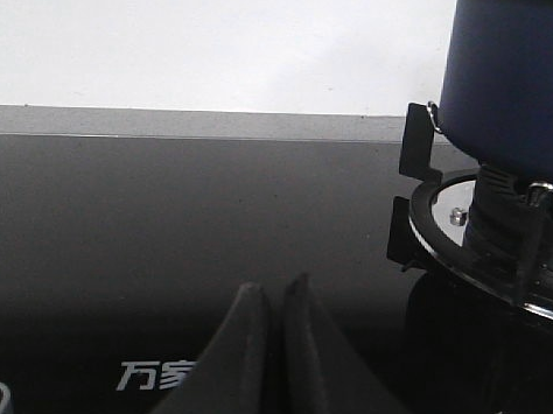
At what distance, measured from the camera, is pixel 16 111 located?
0.519m

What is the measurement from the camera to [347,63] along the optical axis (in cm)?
53.9

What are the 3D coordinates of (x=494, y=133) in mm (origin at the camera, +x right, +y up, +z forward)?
(100, 34, 263)

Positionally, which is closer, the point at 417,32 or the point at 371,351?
the point at 371,351

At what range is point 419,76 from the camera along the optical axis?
0.550m

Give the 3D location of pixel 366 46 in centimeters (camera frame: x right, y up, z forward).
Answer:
(8.5, 15.2, 53.3)

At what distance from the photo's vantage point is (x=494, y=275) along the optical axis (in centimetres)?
28.6

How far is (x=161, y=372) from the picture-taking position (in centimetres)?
23.2

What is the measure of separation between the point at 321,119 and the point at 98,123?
0.664ft

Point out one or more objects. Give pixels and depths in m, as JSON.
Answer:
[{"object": "pot", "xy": [551, 81], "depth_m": 0.236}]

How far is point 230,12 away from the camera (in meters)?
0.509

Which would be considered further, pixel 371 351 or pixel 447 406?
pixel 371 351

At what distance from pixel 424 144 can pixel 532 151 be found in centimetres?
12.0

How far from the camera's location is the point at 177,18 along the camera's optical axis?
1.664 ft

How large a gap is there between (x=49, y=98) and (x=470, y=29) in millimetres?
400

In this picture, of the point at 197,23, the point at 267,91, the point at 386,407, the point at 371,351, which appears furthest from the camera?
the point at 267,91

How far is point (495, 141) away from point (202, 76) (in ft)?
1.089

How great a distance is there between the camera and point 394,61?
54.1 cm
